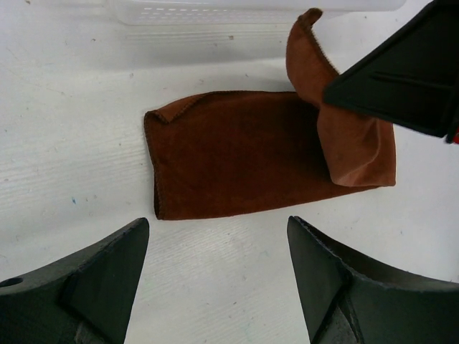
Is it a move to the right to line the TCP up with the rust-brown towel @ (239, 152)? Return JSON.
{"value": true}
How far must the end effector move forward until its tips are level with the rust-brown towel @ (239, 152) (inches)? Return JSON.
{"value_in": 6.0}
